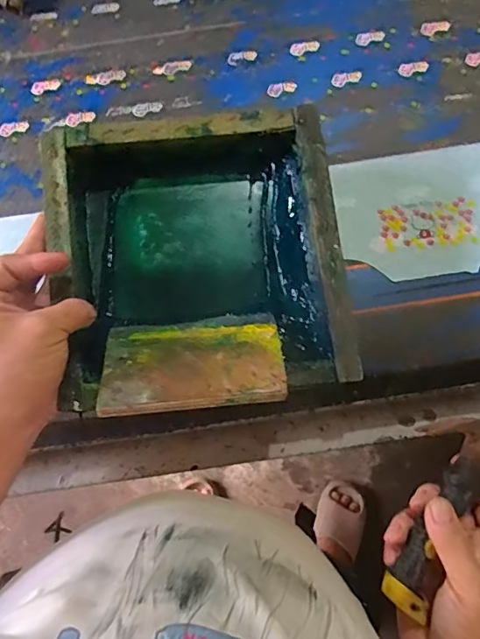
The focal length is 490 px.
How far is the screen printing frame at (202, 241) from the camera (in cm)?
43.1
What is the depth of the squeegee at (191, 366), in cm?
39.7
